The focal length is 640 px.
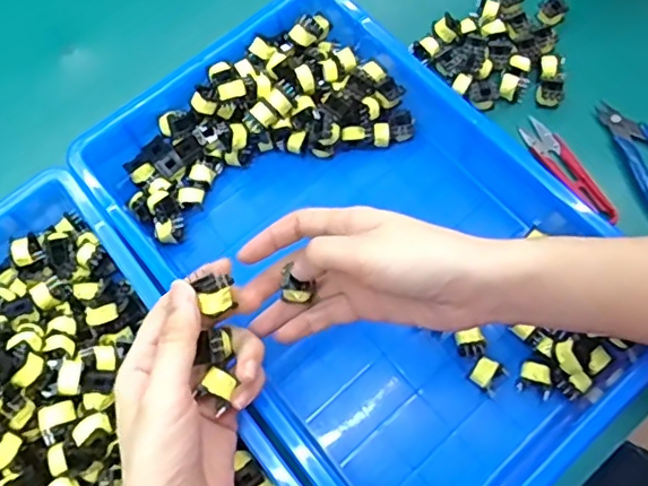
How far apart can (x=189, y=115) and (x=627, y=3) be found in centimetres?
44.7

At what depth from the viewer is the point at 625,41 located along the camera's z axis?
2.163ft

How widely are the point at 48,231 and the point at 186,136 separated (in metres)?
0.12

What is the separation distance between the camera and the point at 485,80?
1.662 ft

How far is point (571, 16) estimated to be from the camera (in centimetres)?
68.3

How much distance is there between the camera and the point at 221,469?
0.34 meters

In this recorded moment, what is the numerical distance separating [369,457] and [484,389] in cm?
8.8

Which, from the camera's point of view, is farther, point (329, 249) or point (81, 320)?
point (81, 320)

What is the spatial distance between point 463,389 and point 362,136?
196 mm

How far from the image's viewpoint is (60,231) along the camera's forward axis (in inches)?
18.68

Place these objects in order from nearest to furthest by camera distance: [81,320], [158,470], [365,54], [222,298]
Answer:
1. [158,470]
2. [222,298]
3. [81,320]
4. [365,54]

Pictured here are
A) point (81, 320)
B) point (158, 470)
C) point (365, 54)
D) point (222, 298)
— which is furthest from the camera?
point (365, 54)

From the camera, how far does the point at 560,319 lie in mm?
354

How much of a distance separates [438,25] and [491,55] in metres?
0.05

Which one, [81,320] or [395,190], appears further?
[395,190]

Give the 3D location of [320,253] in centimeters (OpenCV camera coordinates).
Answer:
(-0.2, 0.5, 35.0)

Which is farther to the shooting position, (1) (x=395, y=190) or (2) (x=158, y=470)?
(1) (x=395, y=190)

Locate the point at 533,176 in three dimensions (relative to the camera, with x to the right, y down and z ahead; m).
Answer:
(0.140, -0.045, 0.429)

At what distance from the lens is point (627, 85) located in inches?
28.20

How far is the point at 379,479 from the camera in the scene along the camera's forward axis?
1.409ft

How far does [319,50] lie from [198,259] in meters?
0.19

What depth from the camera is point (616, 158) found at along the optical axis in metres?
0.49

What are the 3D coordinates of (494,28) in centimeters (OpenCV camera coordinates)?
(14.2, -17.9, 51.7)
